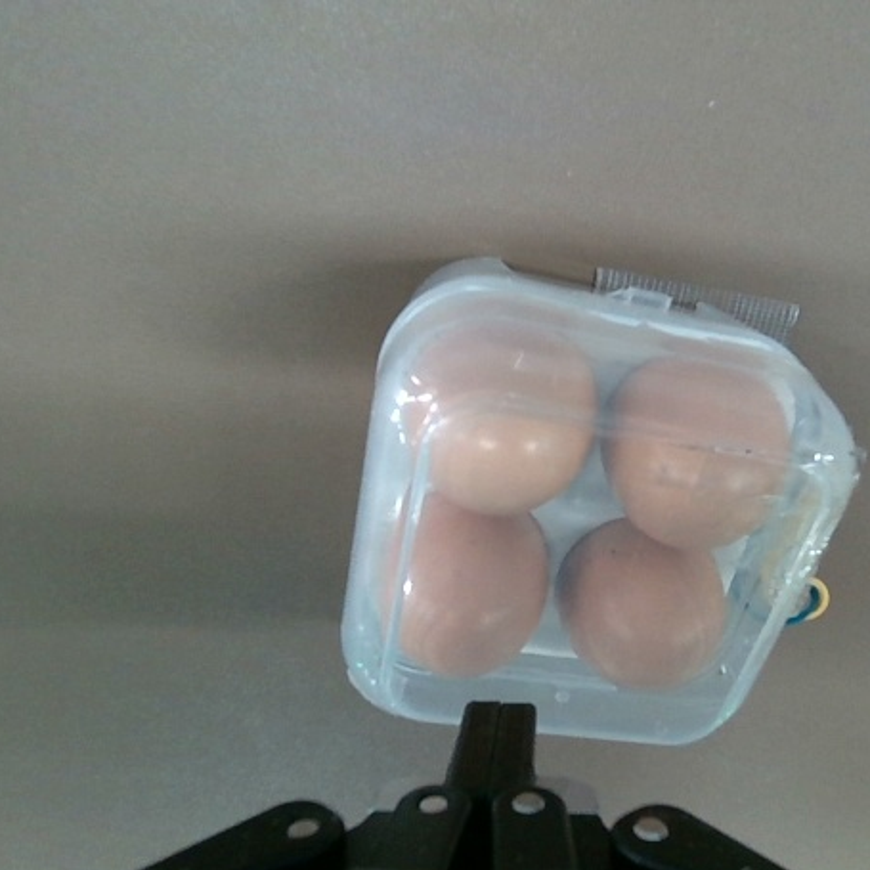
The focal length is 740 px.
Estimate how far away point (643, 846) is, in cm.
10.5
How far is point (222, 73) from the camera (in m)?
0.162
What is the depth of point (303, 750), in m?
0.248
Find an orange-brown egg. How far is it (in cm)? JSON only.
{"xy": [477, 572], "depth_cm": 17.3}
